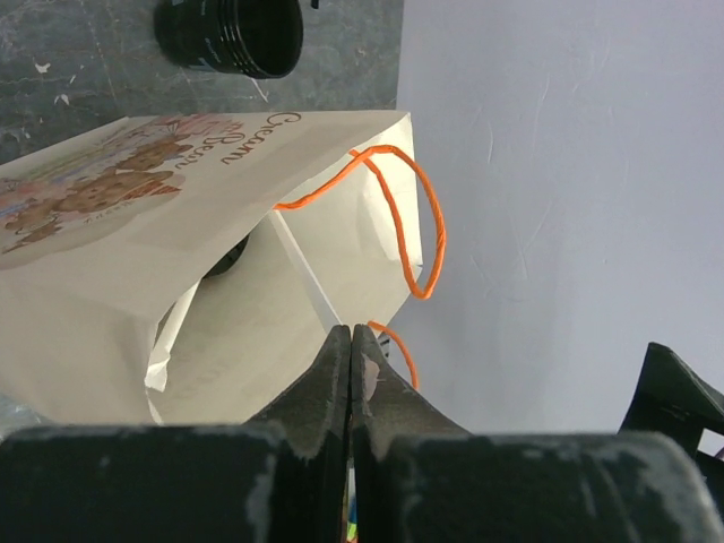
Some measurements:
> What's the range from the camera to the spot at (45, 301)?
Maybe 19cm.
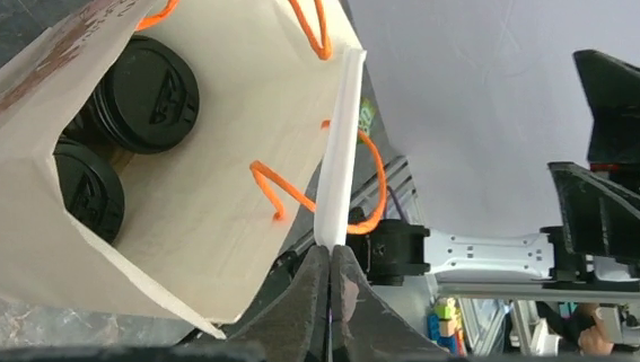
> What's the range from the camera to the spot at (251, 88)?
Maybe 39cm.
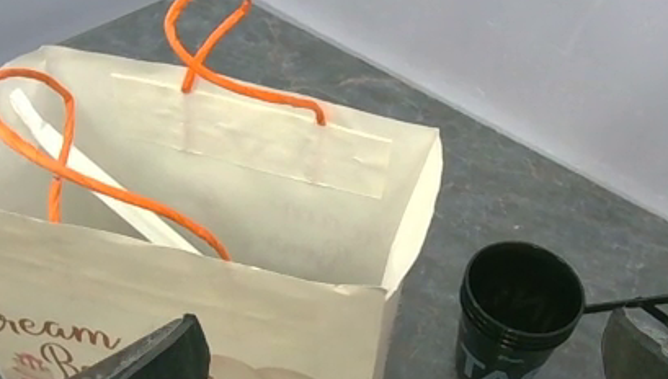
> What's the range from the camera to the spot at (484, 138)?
Maybe 80cm.
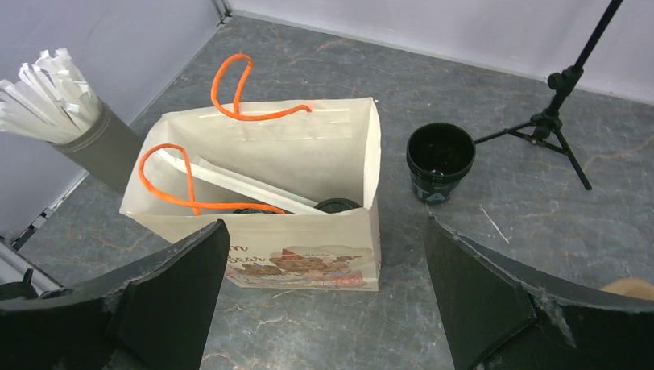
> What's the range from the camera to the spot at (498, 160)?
Maybe 56cm.
